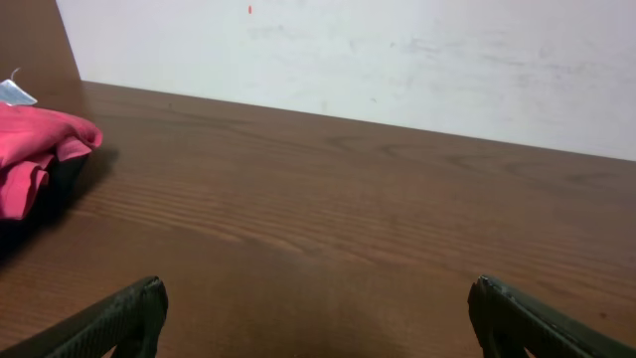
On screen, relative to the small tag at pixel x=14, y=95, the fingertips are lower.
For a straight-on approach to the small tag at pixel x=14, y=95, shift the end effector 33.1 centimeters left and 0.1 centimeters up.
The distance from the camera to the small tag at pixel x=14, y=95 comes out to 34.6 centimeters.
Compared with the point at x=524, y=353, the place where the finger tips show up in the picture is higher.
